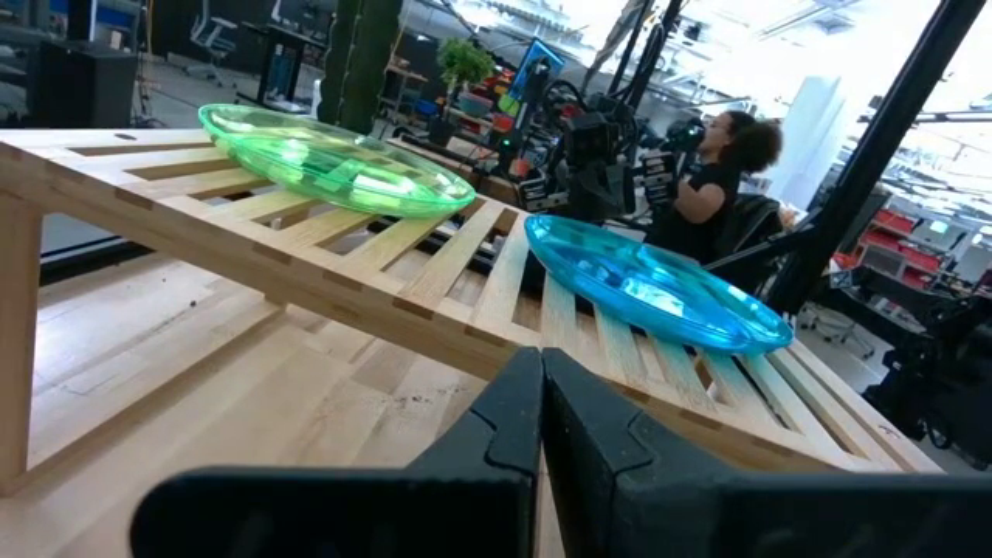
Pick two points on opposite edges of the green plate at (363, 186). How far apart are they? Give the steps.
Real size ~ 14.6 cm
Edges: (202, 123), (463, 206)
Apparent size = sqrt((463 - 202)**2 + (206 - 123)**2) = 274 px
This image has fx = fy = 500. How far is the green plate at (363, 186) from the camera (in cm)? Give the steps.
Distance = focal length * real size / apparent size = 500 * 14.6 / 274 = 26.6 cm
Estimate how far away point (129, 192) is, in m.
0.179
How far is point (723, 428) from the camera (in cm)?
18.0
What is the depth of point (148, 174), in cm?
20.5
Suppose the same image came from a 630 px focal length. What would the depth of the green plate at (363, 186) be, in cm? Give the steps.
Distance = focal length * real size / apparent size = 630 * 14.6 / 274 = 33.6 cm
